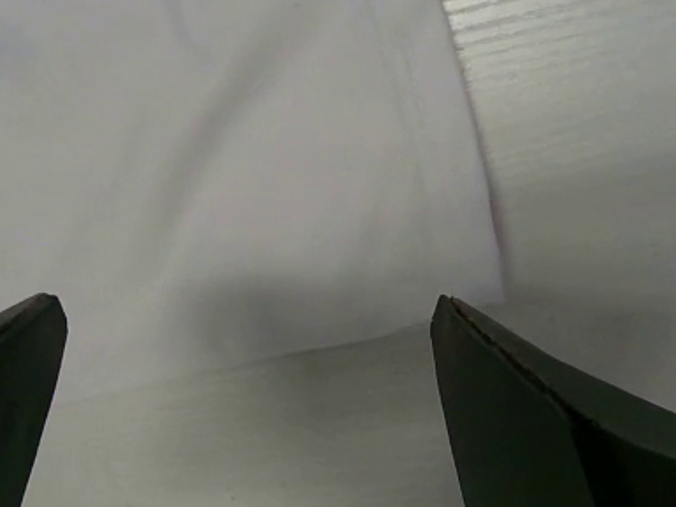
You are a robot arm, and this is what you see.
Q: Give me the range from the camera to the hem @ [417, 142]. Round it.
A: 0.19 meters.
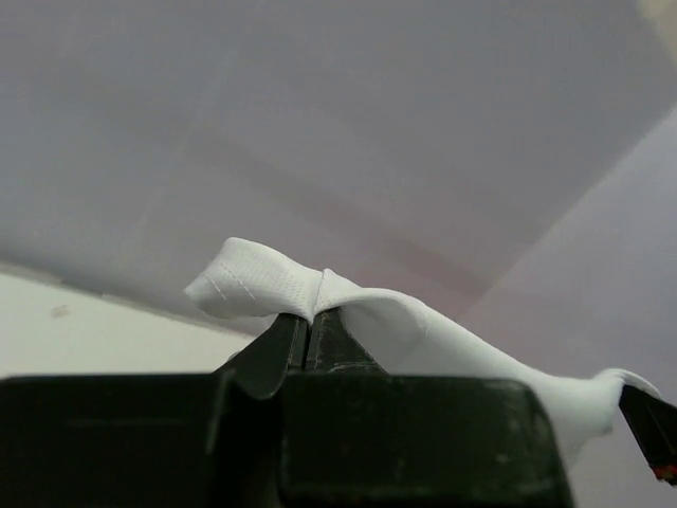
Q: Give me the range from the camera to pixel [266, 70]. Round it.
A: 0.64 meters.
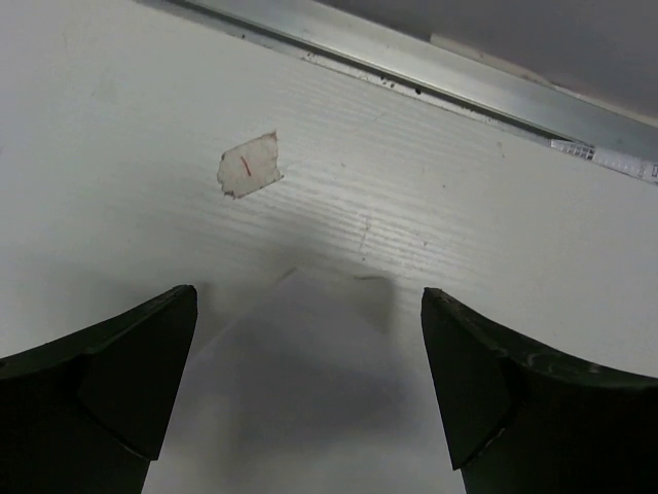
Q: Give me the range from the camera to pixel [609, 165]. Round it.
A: 0.18 meters.
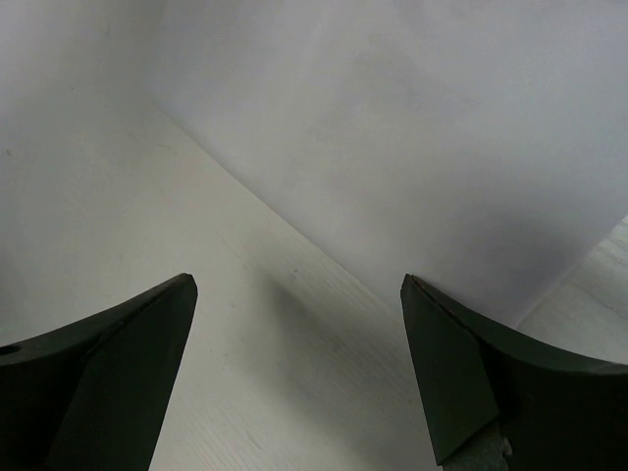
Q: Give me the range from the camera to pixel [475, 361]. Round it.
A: 0.08 meters.
